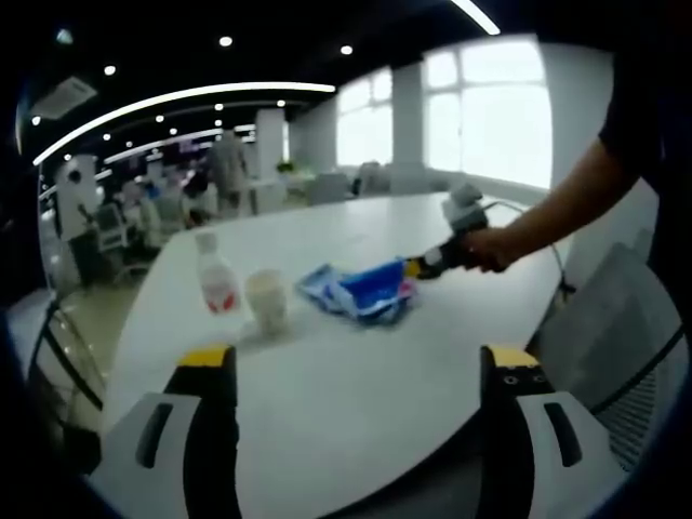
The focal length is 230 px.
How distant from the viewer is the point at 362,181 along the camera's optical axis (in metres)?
2.593

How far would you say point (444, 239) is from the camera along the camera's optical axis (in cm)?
74.3

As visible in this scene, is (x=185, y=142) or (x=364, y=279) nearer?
(x=364, y=279)

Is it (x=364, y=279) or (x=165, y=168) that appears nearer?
(x=364, y=279)

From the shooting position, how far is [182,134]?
4.098 metres

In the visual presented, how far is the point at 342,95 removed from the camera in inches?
159.11

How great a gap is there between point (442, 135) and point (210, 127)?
221.96 inches

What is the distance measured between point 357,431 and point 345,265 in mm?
407

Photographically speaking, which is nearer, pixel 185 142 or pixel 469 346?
pixel 469 346

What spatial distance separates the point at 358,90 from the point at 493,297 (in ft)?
14.917

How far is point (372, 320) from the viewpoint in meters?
0.367

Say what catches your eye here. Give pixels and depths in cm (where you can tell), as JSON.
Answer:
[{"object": "paper cup", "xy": [268, 302], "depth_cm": 30.9}, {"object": "grey mesh chair", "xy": [620, 324]}, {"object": "clear water bottle", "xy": [215, 283]}, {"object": "white table", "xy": [358, 412], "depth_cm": 21.1}]

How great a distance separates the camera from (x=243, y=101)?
401.4 centimetres

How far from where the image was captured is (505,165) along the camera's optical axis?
1.984 meters

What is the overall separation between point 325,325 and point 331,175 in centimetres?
155.5

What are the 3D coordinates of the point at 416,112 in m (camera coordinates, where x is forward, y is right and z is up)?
(2.753, 0.878, 2.015)

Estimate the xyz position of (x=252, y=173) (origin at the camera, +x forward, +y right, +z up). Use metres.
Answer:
(5.331, -2.684, 2.112)

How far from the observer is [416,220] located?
3.187ft
